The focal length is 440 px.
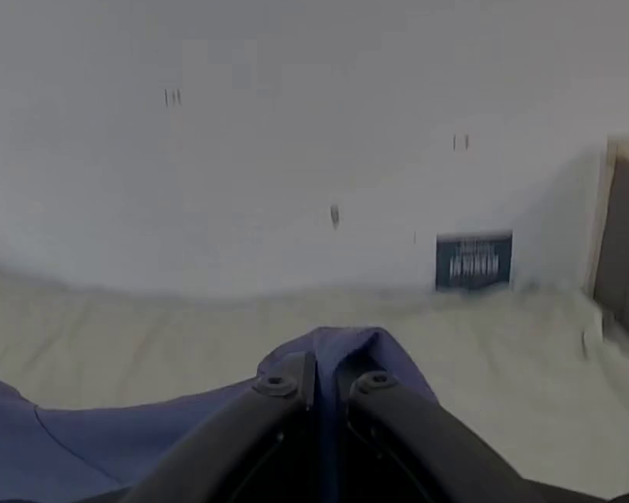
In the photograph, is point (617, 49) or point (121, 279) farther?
point (121, 279)

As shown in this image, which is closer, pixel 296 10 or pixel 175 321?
pixel 296 10

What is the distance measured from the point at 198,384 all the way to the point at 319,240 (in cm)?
41.5

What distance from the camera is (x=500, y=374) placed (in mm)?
667

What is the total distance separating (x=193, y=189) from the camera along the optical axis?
96.3 cm

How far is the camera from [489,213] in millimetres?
913

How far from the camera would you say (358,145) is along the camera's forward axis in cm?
88.3

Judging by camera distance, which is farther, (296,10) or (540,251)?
(540,251)

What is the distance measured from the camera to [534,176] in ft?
2.85

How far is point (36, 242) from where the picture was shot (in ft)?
3.56

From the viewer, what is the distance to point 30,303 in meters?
0.97

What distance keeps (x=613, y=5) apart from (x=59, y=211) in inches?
55.83

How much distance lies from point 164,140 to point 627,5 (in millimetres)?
1078

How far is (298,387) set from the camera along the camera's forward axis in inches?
3.74

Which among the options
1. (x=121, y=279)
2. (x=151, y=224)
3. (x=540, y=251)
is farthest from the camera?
(x=121, y=279)

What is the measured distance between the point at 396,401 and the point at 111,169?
103.5 cm

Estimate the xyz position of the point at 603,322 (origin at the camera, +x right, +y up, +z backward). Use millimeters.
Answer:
(539, -157, -715)

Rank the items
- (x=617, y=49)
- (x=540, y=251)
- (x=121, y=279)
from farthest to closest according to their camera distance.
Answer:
(x=121, y=279) > (x=540, y=251) > (x=617, y=49)

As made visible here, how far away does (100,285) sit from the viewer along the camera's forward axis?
110.1cm

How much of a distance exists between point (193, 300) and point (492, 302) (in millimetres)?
669

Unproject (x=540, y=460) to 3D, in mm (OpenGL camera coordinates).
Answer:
(285, -286, -494)

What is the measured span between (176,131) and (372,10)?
494 millimetres

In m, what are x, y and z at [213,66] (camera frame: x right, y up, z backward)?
(-0.217, 0.380, -0.845)
